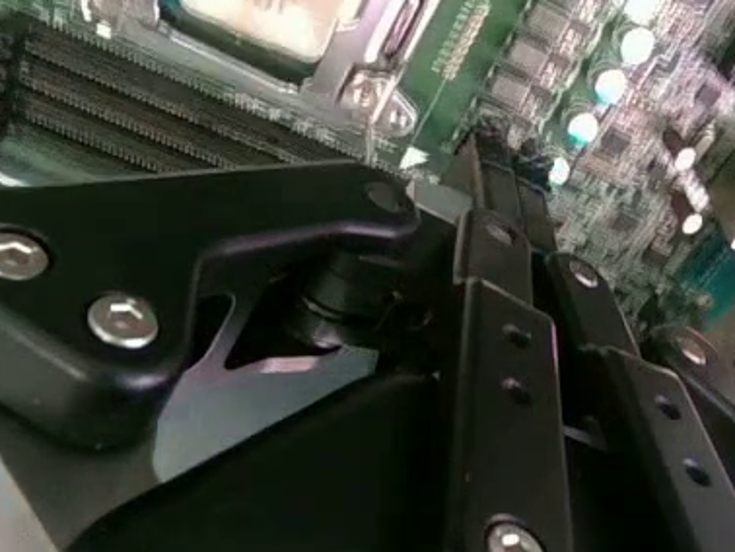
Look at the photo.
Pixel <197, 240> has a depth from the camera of 88 mm.
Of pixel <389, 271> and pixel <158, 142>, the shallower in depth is pixel <389, 271>.
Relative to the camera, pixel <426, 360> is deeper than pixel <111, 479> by 25 mm.
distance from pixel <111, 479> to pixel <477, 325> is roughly 41 mm
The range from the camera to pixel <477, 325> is 89 mm.
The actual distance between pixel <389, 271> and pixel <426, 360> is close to 17 mm.
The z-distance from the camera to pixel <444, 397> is 82 mm.
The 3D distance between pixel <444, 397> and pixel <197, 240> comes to 32 mm.
